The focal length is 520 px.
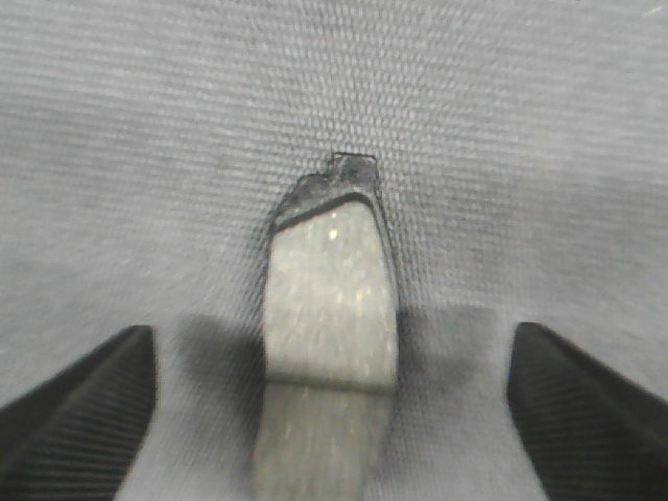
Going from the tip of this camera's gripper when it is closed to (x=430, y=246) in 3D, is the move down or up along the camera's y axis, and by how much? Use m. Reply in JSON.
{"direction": "up", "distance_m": 0.026}

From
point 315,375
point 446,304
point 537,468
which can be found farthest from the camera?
point 446,304

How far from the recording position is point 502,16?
125mm

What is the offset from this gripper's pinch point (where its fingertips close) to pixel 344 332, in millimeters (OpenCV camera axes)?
(3, -7, 1)

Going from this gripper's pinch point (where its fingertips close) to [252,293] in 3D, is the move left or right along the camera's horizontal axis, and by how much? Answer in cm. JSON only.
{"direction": "left", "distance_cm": 2.4}

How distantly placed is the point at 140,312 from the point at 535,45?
0.13 metres

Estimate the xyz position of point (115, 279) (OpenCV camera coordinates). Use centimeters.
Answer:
(-6.3, 1.3, 15.0)

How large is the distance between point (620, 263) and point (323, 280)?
8.5cm

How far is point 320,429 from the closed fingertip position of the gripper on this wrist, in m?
0.02

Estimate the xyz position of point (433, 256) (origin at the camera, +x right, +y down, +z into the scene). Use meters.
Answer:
(0.028, 0.006, 0.144)

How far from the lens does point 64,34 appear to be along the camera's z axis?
0.428 feet

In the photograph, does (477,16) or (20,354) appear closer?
(477,16)

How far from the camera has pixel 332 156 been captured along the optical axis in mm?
137

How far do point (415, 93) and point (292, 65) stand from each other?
0.105 ft

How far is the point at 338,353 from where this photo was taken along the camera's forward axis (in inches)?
4.82

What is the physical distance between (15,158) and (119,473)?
90 millimetres

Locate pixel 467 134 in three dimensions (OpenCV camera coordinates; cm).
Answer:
(3.5, -2.6, 13.4)

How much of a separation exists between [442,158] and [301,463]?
0.277 feet

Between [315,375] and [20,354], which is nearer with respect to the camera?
[315,375]

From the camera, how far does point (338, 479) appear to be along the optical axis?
125 mm

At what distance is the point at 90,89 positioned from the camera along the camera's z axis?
13.4cm

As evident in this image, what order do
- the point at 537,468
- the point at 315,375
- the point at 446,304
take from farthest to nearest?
the point at 446,304, the point at 315,375, the point at 537,468

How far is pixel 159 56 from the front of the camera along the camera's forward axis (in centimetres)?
13.1

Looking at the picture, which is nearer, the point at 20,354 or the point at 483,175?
the point at 483,175

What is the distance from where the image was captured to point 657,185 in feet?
0.45

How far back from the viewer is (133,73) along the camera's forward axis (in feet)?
0.43

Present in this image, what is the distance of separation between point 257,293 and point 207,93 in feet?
0.19
